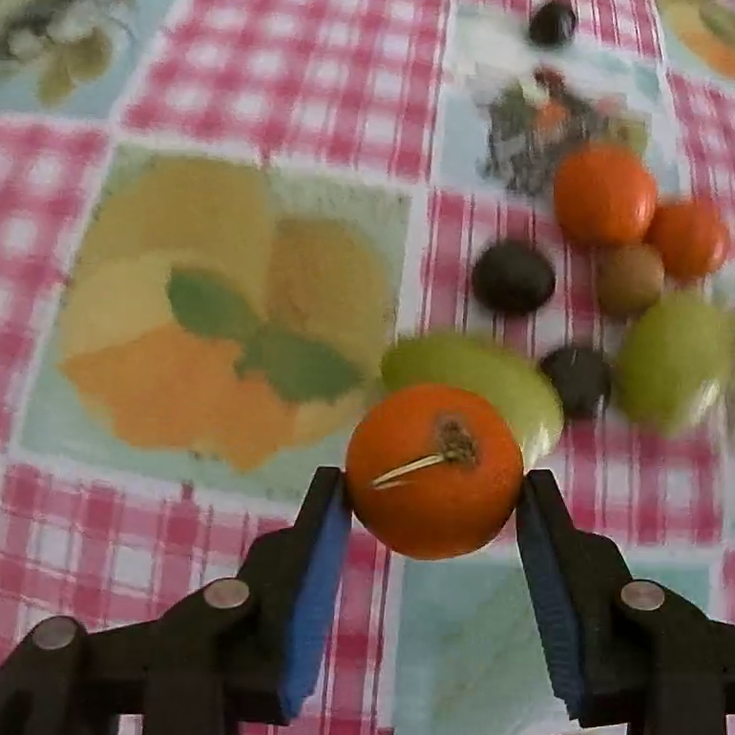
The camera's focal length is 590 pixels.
1. On the image's horizontal axis, does the orange seen at <451, 508> fall left or right of the small round brown fruit seen at <631, 275>?
Left
2. Is the measured width of the orange seen at <451, 508> below 7.4 cm? Answer yes or no.
Yes
3. In image coordinates, must the small round brown fruit seen at <631, 275> move up or down to reach the orange seen at <451, 508>?
Down
4. From the camera's point of view, does the orange seen at <451, 508> need to move closer or farther to get to the small round brown fruit seen at <631, 275>?
Farther
